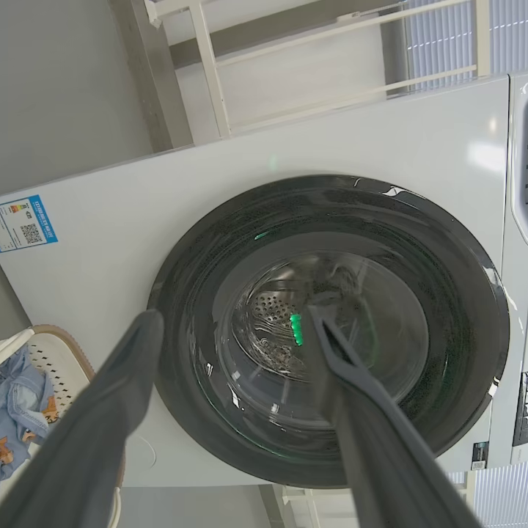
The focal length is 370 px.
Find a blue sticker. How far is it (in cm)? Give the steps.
Position in the image: (16, 221)
Opposite edges: (11, 202), (23, 248)
Size in pixels = √((23 - 11)² + (248 - 202)²) = 48 px
Physical size ≈ 6.4 cm
Depth = focal length · physical size / size in pixels = 370 · 6.4 / 48 = 49.3 cm
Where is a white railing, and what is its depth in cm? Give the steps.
Position in the image: (342, 28)
Opposite edges: (203, 68), (488, 68)
Size in pixels = 488 - 203 = 285 px
Physical size ≈ 71.0 cm
Depth = focal length · physical size / size in pixels = 370 · 71.0 / 285 = 92.2 cm
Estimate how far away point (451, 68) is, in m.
0.94
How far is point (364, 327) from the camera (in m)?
0.51
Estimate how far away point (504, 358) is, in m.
0.43
